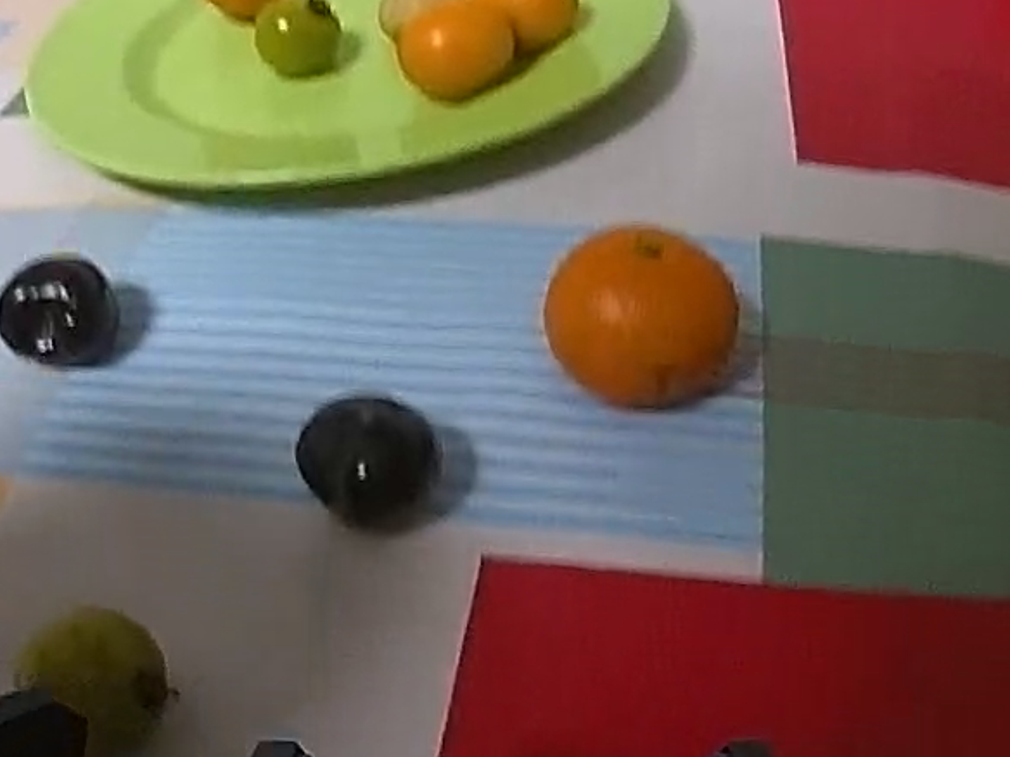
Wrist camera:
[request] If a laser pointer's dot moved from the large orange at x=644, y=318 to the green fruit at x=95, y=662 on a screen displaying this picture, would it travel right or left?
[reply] Left
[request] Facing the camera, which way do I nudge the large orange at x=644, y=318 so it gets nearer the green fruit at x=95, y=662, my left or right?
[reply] Right
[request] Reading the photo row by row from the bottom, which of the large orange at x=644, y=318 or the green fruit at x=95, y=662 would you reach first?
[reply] The green fruit
